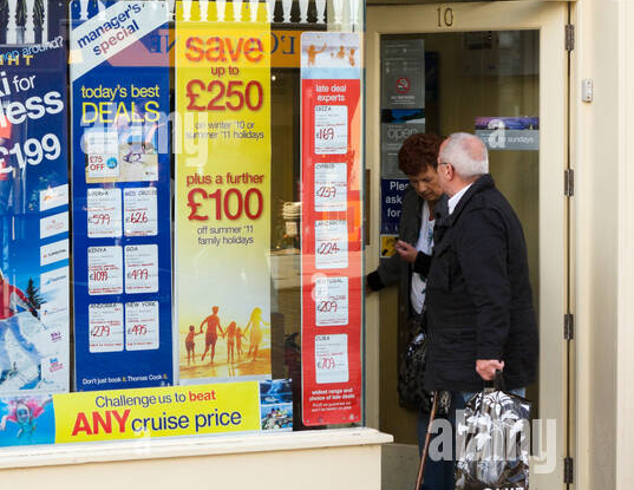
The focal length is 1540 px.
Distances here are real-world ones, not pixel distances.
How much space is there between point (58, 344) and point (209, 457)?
2.83 ft

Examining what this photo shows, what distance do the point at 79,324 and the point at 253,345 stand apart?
86 centimetres

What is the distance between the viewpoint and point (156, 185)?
721 cm

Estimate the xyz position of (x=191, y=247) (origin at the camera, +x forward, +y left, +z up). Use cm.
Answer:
(729, 59, -1)

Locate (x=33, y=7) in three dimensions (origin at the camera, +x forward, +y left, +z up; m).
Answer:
(6.87, 1.28, 1.07)

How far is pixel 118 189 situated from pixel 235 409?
1.18 meters

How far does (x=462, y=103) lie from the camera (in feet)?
27.9

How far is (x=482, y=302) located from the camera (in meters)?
7.27

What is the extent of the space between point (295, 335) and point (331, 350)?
191 millimetres

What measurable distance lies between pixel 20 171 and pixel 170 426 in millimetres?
1377

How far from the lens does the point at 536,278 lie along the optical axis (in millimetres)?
8420

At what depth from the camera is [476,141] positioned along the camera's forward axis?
24.5 ft

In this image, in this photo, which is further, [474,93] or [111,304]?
[474,93]

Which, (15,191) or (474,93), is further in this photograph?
(474,93)

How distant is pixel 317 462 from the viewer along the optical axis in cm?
734

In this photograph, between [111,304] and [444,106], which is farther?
[444,106]

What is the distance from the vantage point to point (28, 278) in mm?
6962

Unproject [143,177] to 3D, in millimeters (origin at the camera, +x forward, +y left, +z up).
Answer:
(7178, 809, 314)

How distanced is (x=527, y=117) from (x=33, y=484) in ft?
11.0

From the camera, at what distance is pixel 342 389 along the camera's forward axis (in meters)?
7.56

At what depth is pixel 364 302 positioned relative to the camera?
7.78 metres
